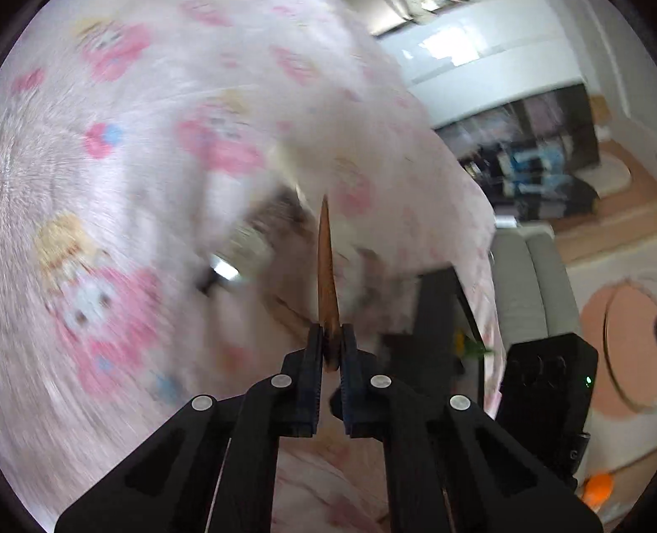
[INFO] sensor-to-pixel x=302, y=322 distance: 246 millimeters
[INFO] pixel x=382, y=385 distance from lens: 74 millimeters
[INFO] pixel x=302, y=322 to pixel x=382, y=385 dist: 177 millimeters
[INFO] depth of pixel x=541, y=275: 995 millimeters
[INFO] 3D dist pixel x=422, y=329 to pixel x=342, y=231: 159 millimeters
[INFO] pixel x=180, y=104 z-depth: 173 millimeters
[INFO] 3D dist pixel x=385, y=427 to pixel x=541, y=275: 1431 millimeters
